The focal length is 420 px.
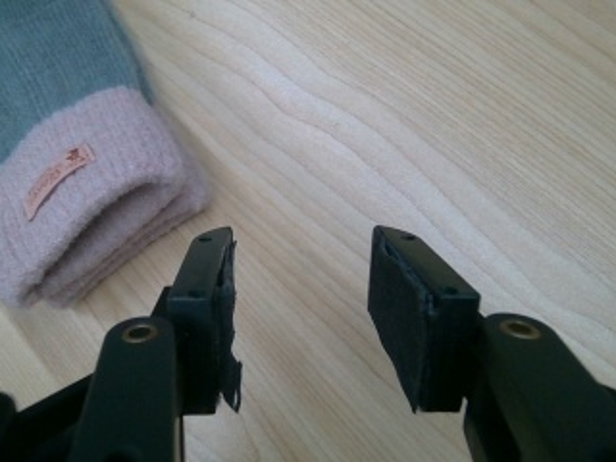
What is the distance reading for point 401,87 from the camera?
19.1 centimetres

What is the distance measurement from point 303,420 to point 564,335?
10.4cm

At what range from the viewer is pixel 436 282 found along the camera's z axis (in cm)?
7.8

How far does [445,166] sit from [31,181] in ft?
0.527

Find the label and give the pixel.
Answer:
(58, 179)

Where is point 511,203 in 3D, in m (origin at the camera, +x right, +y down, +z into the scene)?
(0.083, -0.011, 0.180)

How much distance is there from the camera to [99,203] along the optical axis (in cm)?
13.1

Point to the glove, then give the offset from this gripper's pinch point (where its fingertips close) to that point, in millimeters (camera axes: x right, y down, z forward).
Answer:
[43,145], offset (-92, -39, 28)

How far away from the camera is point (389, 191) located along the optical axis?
0.178m

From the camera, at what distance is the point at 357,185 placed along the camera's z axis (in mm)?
178

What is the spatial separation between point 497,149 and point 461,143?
0.050ft

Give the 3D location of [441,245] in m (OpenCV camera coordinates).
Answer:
(0.053, 0.006, 0.174)

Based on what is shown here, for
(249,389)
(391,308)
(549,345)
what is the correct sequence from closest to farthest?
(549,345) < (391,308) < (249,389)

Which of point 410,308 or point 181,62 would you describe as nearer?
point 410,308

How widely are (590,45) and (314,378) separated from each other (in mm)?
190

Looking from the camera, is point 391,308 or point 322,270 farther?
point 322,270

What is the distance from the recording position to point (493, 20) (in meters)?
0.202

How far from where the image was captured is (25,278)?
12.8 centimetres

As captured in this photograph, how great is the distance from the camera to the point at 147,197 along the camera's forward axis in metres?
0.146
